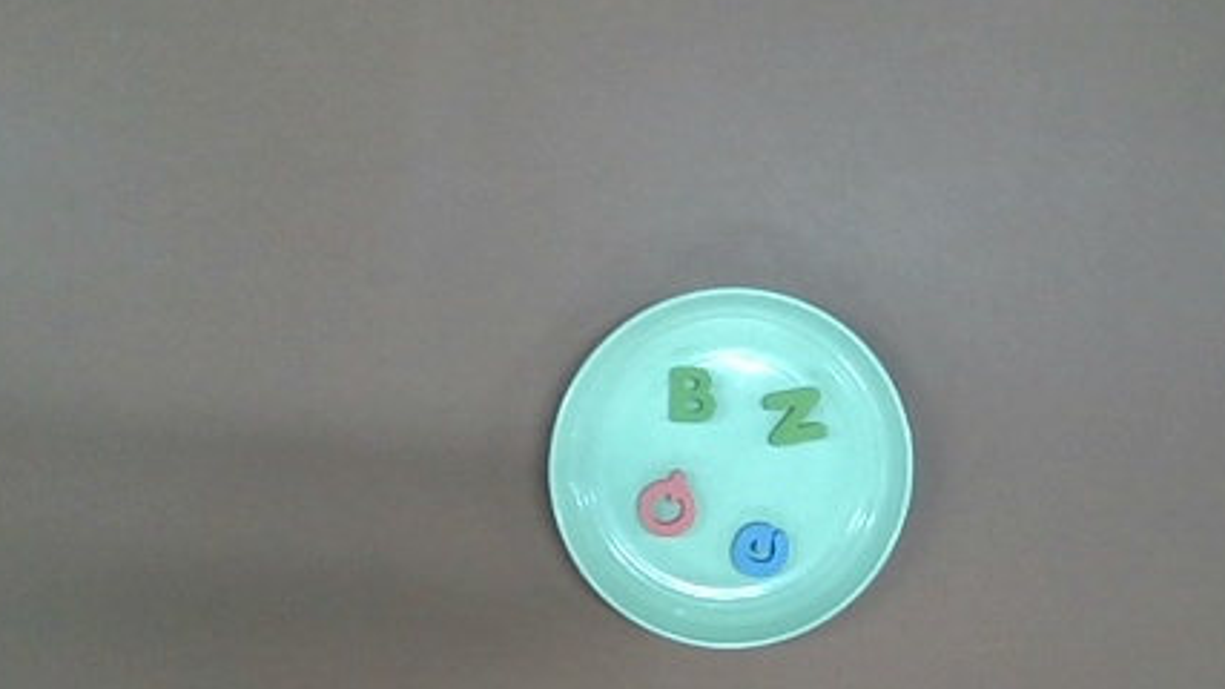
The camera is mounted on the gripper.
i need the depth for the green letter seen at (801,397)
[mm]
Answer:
621
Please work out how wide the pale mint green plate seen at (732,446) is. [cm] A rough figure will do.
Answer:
20
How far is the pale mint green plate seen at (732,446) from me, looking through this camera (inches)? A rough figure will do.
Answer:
25
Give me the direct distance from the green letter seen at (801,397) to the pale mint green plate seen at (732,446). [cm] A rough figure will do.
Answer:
5
